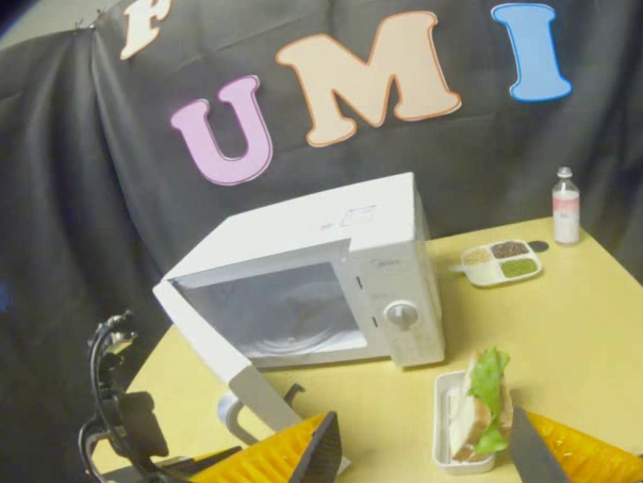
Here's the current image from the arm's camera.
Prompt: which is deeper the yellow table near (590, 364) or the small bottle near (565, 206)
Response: The small bottle.

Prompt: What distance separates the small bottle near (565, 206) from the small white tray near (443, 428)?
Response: 21.6 in.

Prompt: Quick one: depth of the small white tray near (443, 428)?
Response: 14.0 in.

